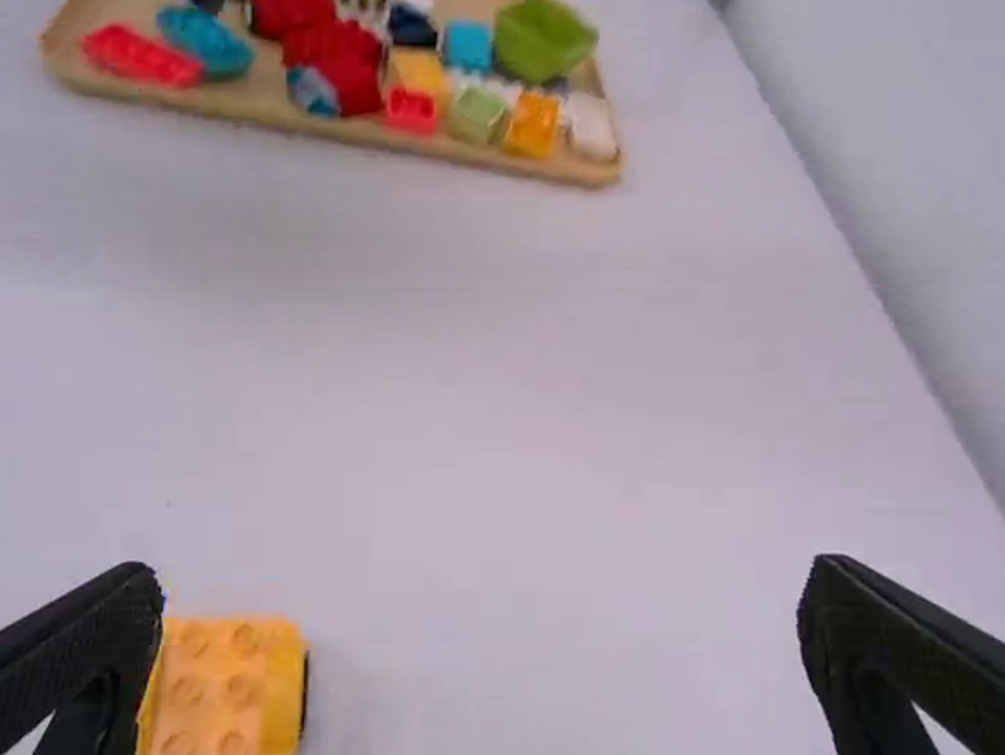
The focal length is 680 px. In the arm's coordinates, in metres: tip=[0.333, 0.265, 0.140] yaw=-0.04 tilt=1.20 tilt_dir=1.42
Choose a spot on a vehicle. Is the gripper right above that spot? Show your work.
Vehicle: pixel (229, 687)
Where the gripper would land: below the image
Offset right in the image ≈ -0.042 m
Offset up in the image ≈ 0.024 m
Image right, in the arm's axes = (cos(yaw), sin(yaw)) = (cos(-0.04), sin(-0.04)) = (0.999, -0.040)
Image up, in the arm's axes = (-sin(yaw), cos(yaw)) = (0.040, 0.999)
Move = offset right * image right + offset up * image up = -0.042 * (0.999, -0.040) + 0.024 * (0.040, 0.999) = (-0.041, 0.026) m
New position = tip + move = (0.333, 0.265) + (-0.041, 0.026) = (0.292, 0.291) m
Distance to move = sqrt((-0.041)^2 + 0.026^2) = 0.049 m
Lined up (within 0.02 m)? 0.049 >= 0.02, so no
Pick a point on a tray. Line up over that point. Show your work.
Tray: pixel (327, 128)
Where the gripper would land: below the image
Offset right in the image ≈ -0.060 m
Offset up in the image ≈ 0.347 m
Image right, in the arm's axes = (cos(yaw), sin(yaw)) = (cos(-0.04), sin(-0.04)) = (0.999, -0.040)
Image up, in the arm's axes = (-sin(yaw), cos(yaw)) = (0.040, 0.999)
Move = offset right * image right + offset up * image up = -0.060 * (0.999, -0.040) + 0.347 * (0.040, 0.999) = (-0.046, 0.349) m
New position = tip + move = (0.333, 0.265) + (-0.046, 0.349) = (0.287, 0.614) m
Distance to move = sqrt((-0.046)^2 + 0.349^2) = 0.352 m
Lined up before the move (within 0.02 m)? 0.352 >= 0.02, so no
